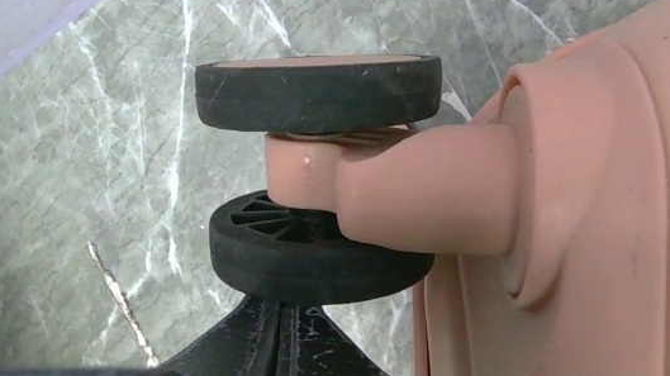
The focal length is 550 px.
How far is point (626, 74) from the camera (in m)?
0.079
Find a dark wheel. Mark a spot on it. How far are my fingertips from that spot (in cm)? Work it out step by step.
Where the fingertips would meet: at (287, 276), depth ≈ 14.9 cm
Dark wheel: at (312, 253), depth ≈ 10.5 cm
Forward = object depth - fingertip depth = 10.5 - 14.9 = -4.4 cm
Right of the fingertips ≈ 0.6 cm
Down from the fingertips ≈ -1.0 cm
Distance = sqrt(forward^2 + right^2 + down^2) = sqrt((-4.4)^2 + 0.6^2 + (-1.0)^2) = 4.6 cm
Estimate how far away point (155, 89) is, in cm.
31.6
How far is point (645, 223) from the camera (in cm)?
7.2
